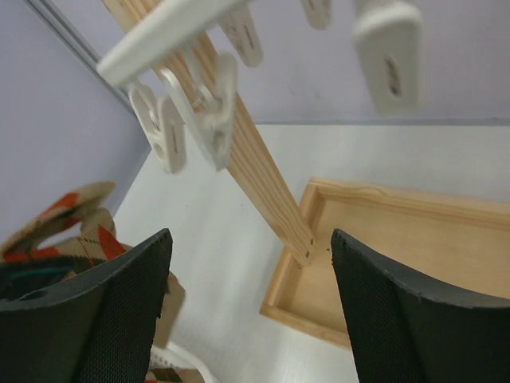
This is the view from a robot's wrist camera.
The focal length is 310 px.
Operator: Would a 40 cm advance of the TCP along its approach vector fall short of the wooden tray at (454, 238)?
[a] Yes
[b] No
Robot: b
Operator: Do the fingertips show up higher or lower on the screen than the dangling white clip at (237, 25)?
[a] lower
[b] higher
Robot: a
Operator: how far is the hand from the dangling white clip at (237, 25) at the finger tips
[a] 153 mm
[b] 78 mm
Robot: a
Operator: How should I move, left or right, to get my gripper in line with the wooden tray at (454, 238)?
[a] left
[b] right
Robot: b
